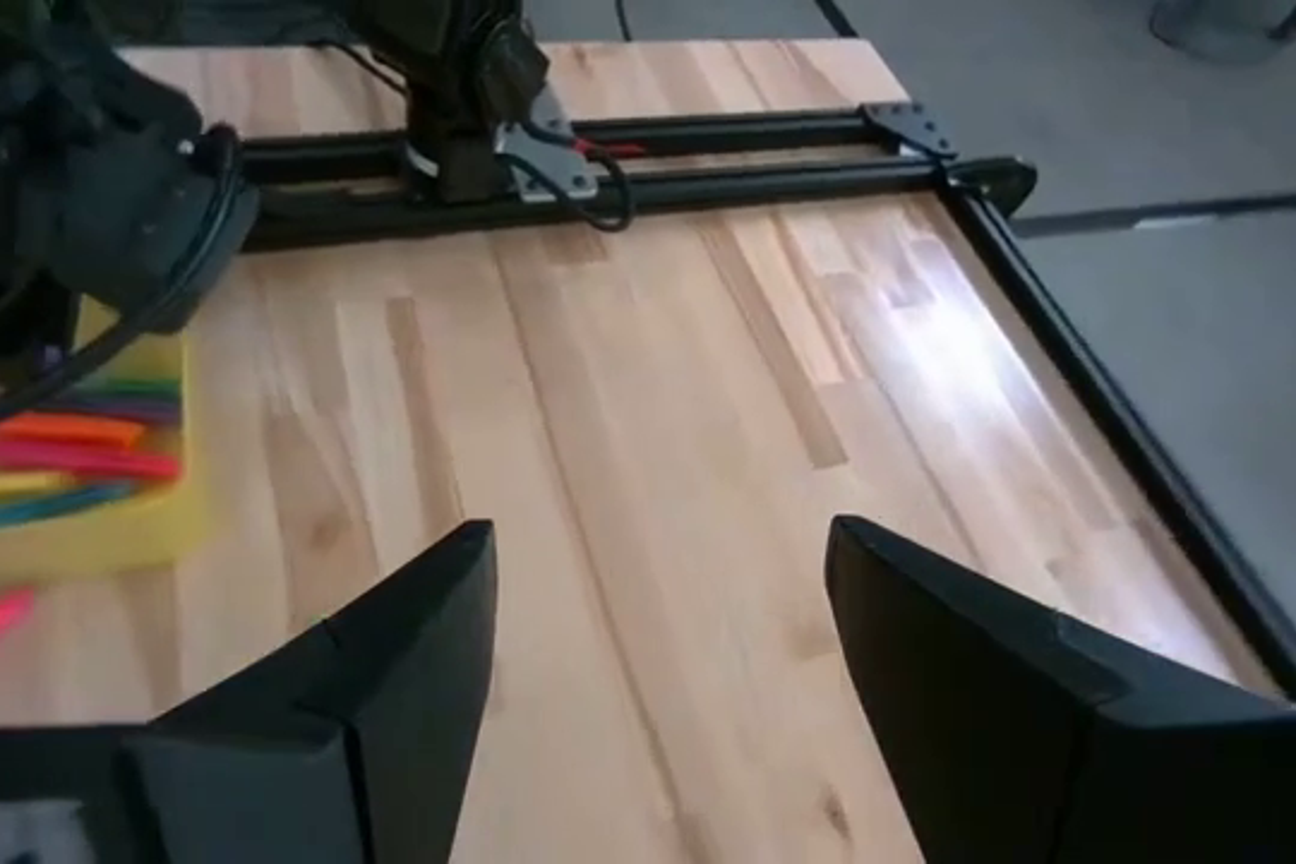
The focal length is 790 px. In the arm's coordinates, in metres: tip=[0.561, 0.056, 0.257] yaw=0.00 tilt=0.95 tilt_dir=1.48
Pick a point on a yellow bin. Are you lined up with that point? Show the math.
Yellow bin: at (138, 531)
Going straight down, the gripper lands at: (542, 816)
Gap right in the image: about -0.174 m
Gap up in the image: about 0.094 m
Image right, in the arm's axes = (cos(yaw), sin(yaw)) = (cos(0.00), sin(0.00)) = (1.000, 0.000)
Image up, in the arm's axes = (-sin(yaw), cos(yaw)) = (0.000, 1.000)
Move = gap right * image right + gap up * image up = -0.174 * (1.000, 0.000) + 0.094 * (0.000, 1.000) = (-0.174, 0.094) m
Target = tip + move = (0.561, 0.056) + (-0.174, 0.094) = (0.387, 0.150) m
Length of the move = sqrt((-0.174)^2 + 0.094^2) = 0.198 m
Lined up (within 0.02 m)? 0.198 >= 0.02, so no
